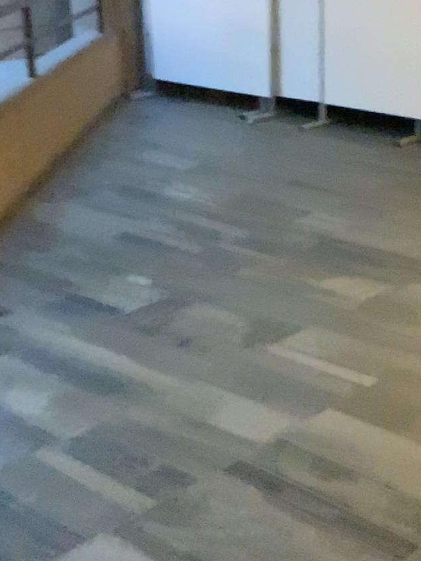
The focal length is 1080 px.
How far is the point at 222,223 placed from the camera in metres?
4.76

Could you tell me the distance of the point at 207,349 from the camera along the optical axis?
3.55m

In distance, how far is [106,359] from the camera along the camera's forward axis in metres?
3.51

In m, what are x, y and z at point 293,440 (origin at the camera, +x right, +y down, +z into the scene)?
(0.22, 0.43, 2.95)

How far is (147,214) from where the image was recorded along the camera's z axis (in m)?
4.92

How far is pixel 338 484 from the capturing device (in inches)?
107

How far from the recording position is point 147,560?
248 cm

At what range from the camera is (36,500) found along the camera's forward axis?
2740 millimetres

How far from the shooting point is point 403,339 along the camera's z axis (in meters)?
3.54

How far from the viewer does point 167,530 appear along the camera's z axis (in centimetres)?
258
